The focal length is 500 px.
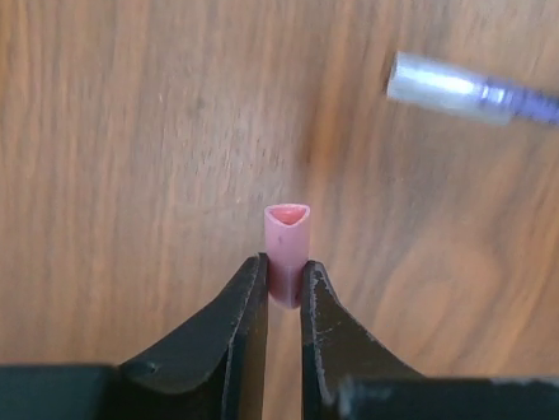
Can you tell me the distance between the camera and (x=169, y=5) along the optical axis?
0.545 ft

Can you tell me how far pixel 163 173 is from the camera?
19.2cm

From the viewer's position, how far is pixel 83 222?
0.675ft

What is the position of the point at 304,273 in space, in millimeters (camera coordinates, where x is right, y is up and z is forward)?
(7, -17, 136)

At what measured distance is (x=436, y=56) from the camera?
162mm

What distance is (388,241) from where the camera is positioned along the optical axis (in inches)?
7.58

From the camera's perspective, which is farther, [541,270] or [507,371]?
[507,371]

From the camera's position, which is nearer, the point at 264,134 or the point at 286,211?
the point at 286,211

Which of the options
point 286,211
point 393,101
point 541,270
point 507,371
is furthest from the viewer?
point 507,371

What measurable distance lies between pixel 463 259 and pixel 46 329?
0.185 m

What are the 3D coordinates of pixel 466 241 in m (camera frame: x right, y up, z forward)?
(0.073, -0.012, 0.189)

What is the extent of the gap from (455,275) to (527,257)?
1.13 inches

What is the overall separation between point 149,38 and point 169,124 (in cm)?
3.0

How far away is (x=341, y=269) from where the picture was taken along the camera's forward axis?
0.658 feet

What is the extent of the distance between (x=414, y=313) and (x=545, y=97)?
9.9 centimetres

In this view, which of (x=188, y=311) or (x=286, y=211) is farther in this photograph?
(x=188, y=311)

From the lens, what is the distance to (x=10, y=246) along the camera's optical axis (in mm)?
215

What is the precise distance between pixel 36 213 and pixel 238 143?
9.0cm

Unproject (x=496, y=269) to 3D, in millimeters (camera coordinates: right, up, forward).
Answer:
(86, -23, 192)

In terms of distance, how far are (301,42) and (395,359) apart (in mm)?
116

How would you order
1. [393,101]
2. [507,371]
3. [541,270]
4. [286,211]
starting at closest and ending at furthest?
[286,211], [393,101], [541,270], [507,371]

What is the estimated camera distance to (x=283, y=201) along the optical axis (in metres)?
0.191

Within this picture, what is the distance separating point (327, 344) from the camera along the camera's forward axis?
3.52 inches
